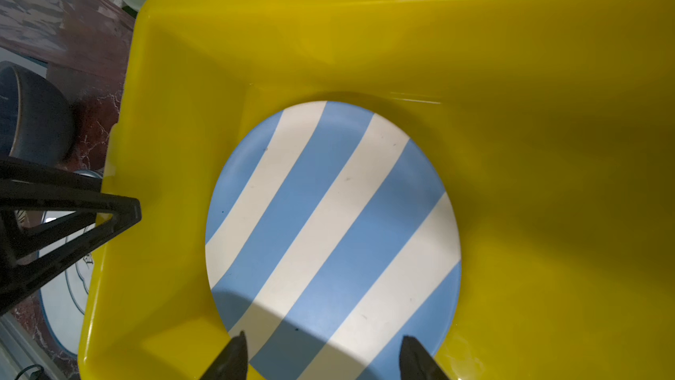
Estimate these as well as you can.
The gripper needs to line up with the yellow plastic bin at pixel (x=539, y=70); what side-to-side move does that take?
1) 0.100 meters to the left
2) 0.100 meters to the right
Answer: 2) 0.100 meters to the right
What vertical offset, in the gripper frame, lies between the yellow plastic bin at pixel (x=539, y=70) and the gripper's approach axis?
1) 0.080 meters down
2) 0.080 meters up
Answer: 2) 0.080 meters up
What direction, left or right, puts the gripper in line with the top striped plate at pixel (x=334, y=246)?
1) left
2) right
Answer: 2) right
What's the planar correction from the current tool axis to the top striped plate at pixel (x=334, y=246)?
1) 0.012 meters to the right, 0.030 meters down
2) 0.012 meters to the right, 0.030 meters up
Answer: 1) 0.012 meters to the right, 0.030 meters down
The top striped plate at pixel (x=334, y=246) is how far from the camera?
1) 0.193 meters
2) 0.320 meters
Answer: 1) 0.193 meters
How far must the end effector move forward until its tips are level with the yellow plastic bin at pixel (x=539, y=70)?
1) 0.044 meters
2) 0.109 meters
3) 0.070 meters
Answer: 3) 0.070 meters
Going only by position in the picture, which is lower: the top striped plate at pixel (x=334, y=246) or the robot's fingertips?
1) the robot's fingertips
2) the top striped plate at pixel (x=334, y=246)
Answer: 1) the robot's fingertips
